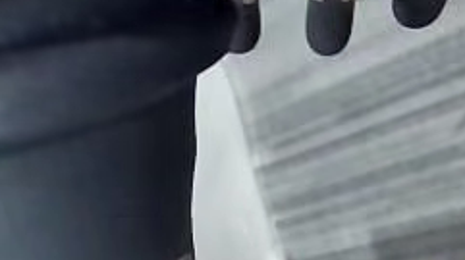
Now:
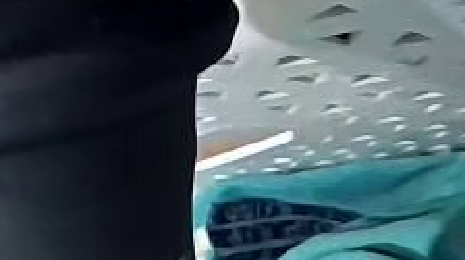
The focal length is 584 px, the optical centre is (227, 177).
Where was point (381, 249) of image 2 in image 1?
out of view
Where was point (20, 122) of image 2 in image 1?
on the gripper
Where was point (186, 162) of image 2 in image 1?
on the gripper
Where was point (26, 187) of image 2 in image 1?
on the gripper
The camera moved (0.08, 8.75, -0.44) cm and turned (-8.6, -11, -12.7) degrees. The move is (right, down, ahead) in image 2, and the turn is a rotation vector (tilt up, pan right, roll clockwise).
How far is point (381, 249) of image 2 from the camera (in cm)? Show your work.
In image 1: out of view, so can't triangulate
Depth by eye ~ 16.5 cm
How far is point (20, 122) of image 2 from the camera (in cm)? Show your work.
In image 1: it moves with the camera, so can't triangulate
Depth by eye ~ 5.6 cm
